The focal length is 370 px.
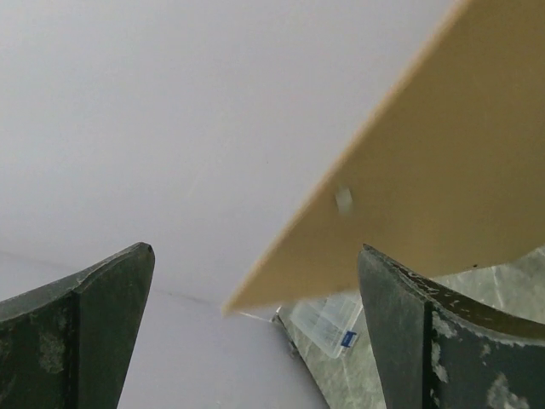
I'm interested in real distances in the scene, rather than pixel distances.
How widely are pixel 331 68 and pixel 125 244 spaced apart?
1.505 ft

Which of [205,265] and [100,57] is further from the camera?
[205,265]

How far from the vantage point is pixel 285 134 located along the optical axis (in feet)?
2.103

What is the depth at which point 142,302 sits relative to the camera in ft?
0.446

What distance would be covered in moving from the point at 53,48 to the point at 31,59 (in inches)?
1.28

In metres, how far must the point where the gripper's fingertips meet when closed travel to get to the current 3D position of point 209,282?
0.601

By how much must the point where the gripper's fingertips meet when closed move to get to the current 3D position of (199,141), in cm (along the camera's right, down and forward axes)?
(-11.0, -11.9, 44.5)

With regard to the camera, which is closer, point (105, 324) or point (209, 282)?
point (105, 324)

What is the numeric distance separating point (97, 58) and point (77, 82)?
4.4 centimetres

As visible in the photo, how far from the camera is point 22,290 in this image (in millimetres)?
528

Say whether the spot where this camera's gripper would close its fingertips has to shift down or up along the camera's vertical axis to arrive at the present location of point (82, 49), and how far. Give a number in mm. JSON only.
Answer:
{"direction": "up", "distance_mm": 228}

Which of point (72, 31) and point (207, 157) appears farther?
point (207, 157)

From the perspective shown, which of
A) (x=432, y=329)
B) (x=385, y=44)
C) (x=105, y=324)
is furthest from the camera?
(x=385, y=44)

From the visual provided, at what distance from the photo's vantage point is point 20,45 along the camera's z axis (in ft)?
1.543

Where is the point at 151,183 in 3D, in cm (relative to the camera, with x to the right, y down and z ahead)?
(-19.8, -3.4, 59.7)

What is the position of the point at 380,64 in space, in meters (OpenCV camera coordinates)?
(0.189, -0.245, 0.646)

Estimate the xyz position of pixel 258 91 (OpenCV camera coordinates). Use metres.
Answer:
(-0.023, -0.181, 0.591)

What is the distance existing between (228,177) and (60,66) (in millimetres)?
293

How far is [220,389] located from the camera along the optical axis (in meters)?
0.547

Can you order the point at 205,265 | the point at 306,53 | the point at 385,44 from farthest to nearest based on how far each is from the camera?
1. the point at 205,265
2. the point at 385,44
3. the point at 306,53

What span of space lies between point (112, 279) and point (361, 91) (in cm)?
62.5

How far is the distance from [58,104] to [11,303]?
515mm

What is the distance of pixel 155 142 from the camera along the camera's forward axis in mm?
572

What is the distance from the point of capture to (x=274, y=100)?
607mm

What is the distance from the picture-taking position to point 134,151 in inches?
22.35

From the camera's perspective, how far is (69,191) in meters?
0.562

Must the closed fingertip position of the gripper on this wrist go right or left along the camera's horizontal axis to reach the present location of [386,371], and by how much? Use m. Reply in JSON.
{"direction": "right", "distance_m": 0.043}
